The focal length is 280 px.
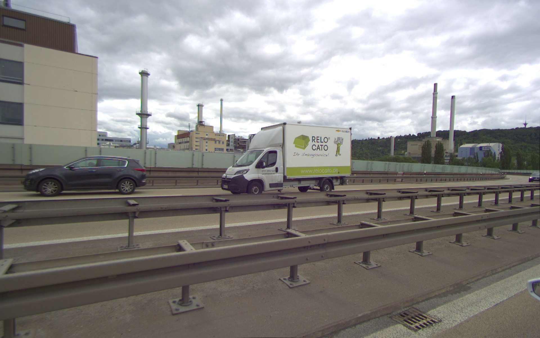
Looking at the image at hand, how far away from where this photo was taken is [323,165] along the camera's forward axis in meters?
13.6

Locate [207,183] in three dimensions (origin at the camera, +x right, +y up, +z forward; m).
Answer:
(-4.09, -0.76, 17.45)

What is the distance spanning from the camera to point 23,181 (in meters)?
14.0

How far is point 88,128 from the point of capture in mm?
31831

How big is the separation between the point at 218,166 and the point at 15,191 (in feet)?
34.4

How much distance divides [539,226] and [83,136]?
3786 cm

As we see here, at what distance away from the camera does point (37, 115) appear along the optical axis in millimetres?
29286

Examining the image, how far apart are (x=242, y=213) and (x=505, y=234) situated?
608 cm

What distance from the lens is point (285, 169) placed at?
12.4m

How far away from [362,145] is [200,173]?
9829 mm

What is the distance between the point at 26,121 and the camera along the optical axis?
94.4 feet

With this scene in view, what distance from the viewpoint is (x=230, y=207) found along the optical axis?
4.84m

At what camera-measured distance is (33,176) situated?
43.4 ft

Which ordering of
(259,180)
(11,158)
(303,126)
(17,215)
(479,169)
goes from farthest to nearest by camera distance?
(479,169) → (11,158) → (303,126) → (259,180) → (17,215)

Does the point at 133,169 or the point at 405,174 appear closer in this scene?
the point at 133,169

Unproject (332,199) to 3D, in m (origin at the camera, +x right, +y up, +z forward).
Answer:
(1.34, -0.61, 6.13)

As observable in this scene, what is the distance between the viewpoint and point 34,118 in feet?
95.6

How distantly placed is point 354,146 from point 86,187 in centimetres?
1267

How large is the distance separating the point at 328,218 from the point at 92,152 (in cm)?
1477

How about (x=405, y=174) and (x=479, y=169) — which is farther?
(x=479, y=169)

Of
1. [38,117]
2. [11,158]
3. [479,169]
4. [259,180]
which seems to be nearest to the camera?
[259,180]

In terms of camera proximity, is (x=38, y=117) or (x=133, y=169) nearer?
(x=133, y=169)

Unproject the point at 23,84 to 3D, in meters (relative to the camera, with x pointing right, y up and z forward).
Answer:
(-25.67, 8.58, 28.55)
